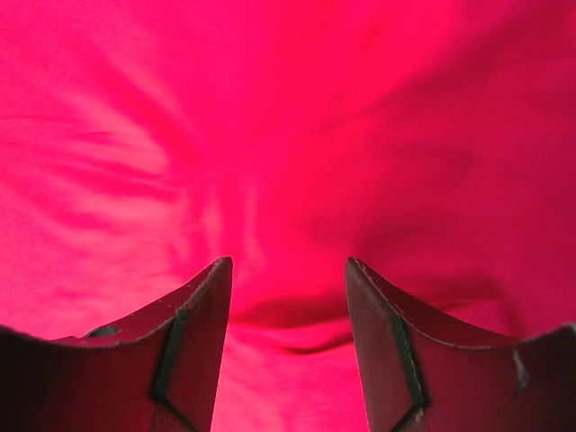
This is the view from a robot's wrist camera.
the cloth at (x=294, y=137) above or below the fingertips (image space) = above
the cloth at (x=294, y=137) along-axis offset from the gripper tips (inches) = 1.9
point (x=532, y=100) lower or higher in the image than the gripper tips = higher
